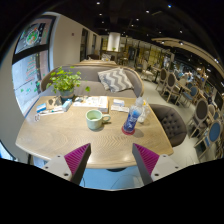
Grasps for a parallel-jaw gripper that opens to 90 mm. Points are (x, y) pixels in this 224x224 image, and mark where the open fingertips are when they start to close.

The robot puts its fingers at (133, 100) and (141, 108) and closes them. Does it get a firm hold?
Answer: Yes

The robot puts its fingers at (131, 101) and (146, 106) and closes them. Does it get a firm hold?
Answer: Yes

